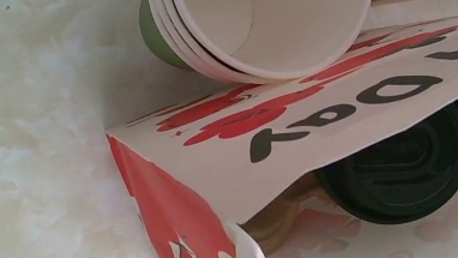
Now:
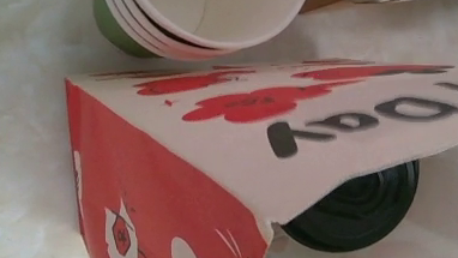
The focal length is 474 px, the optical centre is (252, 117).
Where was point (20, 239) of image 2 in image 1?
[59, 240]
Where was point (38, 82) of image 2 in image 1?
[75, 84]
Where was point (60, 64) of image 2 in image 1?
[96, 65]
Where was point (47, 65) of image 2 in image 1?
[83, 67]
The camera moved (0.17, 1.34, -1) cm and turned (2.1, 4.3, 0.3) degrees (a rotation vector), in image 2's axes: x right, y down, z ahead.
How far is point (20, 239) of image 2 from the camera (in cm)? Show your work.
Match in image 1: (59, 240)
Lens distortion: small
Without the rotation = (59, 240) rotated by (-2.1, -4.3, -0.3) degrees = (15, 265)
Disparity in y = 265 − 239 = 26 px
Pixels from centre = 265 − 117 = 148 px
Depth = (focal length × move down − pixels from centre × move ahead) / disparity = (474 × 1.34 − 148 × (-1)) / 26 = (635.16 − (-148)) / 26 = 783.16 / 26 = 30.1 cm
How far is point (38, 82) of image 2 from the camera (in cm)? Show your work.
Match in image 1: (75, 84)
Lens distortion: small
Without the rotation = (75, 84) rotated by (-2.1, -4.3, -0.3) degrees = (33, 102)
Disparity in y = 102 − 82 = 20 px
Pixels from centre = 102 − 117 = -15 px
Depth = (focal length × move down − pixels from centre × move ahead) / disparity = (474 × 1.34 − (-15) × (-1)) / 20 = (635.16 − 15) / 20 = 620.16 / 20 = 31.0 cm
